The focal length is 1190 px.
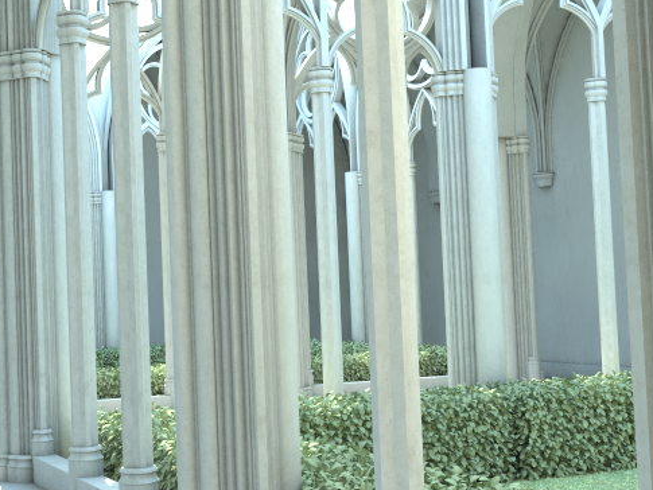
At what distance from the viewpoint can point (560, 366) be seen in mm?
23954

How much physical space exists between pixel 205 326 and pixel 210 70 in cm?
130

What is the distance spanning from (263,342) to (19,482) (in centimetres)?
486

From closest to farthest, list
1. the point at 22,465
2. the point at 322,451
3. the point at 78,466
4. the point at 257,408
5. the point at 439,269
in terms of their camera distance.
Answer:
the point at 257,408 < the point at 322,451 < the point at 78,466 < the point at 22,465 < the point at 439,269

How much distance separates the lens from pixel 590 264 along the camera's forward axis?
23.2m

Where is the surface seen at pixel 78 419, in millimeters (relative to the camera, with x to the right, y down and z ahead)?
(-1836, 1294, 8739)

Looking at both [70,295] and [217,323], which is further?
[70,295]

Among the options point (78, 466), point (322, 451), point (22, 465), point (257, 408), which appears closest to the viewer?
point (257, 408)

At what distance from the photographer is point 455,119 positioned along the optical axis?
12271 mm

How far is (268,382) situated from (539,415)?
581 cm

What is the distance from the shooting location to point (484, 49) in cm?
1239

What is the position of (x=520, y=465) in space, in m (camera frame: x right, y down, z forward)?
(1.79, 2.04, 11.33)

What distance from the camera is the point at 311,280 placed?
3078cm

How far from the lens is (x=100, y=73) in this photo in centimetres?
1548

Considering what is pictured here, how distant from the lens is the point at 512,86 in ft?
59.4

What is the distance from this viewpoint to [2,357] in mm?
10129

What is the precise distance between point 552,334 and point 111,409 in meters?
11.6

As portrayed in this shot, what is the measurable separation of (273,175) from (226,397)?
1176 millimetres

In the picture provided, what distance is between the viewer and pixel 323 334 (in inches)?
456

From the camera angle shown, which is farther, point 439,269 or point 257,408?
point 439,269

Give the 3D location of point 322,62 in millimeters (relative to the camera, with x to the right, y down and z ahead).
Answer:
(-45, -1771, 11616)

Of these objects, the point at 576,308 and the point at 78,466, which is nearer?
the point at 78,466

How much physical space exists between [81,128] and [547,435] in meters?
5.30
